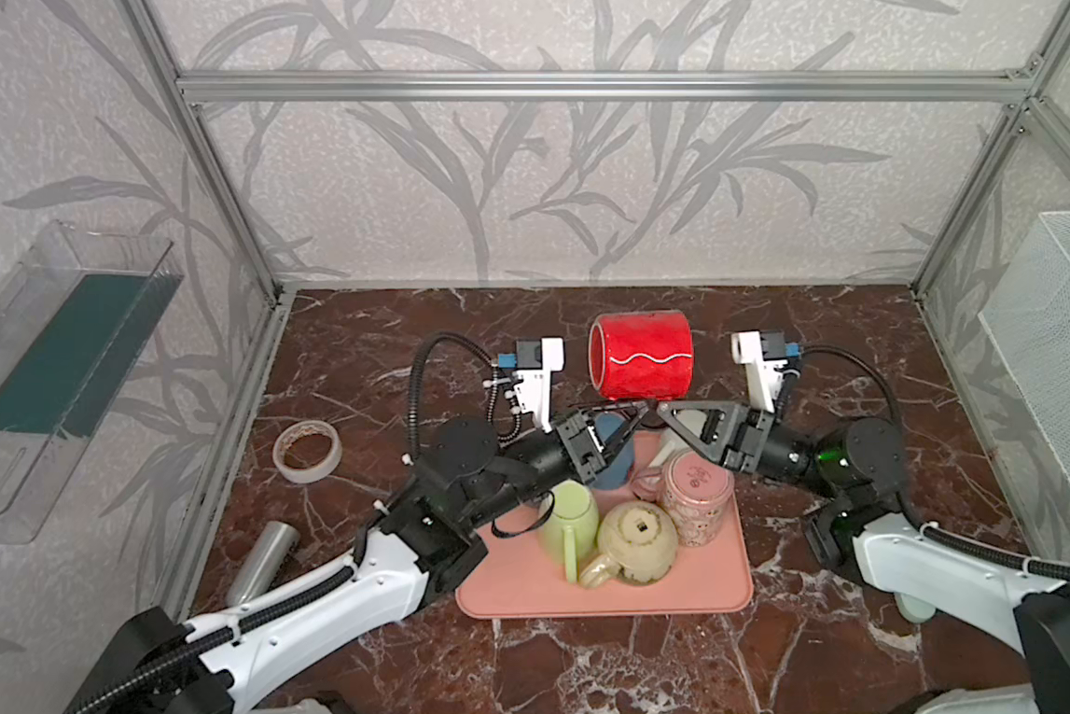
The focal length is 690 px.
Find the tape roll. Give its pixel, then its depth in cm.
(321, 470), 98.7 cm
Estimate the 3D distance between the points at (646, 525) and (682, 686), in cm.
19.1
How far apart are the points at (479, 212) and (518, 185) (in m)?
0.086
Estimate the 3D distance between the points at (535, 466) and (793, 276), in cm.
82.5
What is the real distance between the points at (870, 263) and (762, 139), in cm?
36.4
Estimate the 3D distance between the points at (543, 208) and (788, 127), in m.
0.410
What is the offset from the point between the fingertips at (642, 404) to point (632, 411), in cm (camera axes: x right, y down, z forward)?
-1.0, 0.6, -0.9
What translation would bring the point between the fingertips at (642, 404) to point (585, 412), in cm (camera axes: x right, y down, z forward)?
-5.8, 0.4, -3.6
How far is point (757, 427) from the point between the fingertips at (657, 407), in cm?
10.2
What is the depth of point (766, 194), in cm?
114.8
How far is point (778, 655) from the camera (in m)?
0.840
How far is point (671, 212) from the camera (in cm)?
117.1
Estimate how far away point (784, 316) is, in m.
1.210
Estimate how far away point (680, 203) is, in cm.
115.6
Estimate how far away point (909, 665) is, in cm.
83.5
